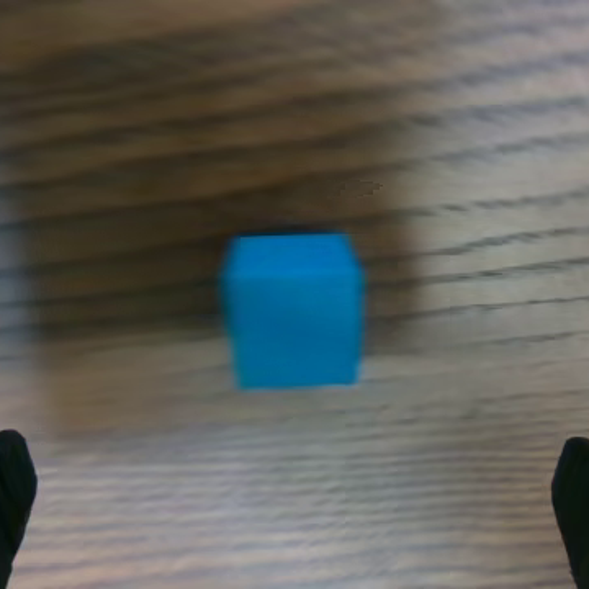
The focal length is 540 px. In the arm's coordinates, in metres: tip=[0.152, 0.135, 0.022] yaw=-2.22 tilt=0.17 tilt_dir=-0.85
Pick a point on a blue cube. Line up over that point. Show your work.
Blue cube: at (293, 311)
Spot straight below the gripper: (288, 368)
Error right in the picture ≈ 0.001 m
Error up in the picture ≈ 0.026 m
Picture right, in the arm's axes = (cos(yaw), sin(yaw)) = (cos(-2.22), sin(-2.22)) = (-0.605, -0.797)
Picture up, in the arm's axes = (-sin(yaw), cos(yaw)) = (0.797, -0.605)
Move = error right × picture right + error up × picture up = 0.001 × (-0.605, -0.797) + 0.026 × (0.797, -0.605) = (0.020, -0.017) m
Goal = tip + move = (0.152, 0.135) + (0.020, -0.017) = (0.172, 0.118) m
Length of the move = √(0.020² + (-0.017)²) = 0.026 m
Lined up to begin with (within 0.02 m)? 0.026 ≥ 0.02, so no
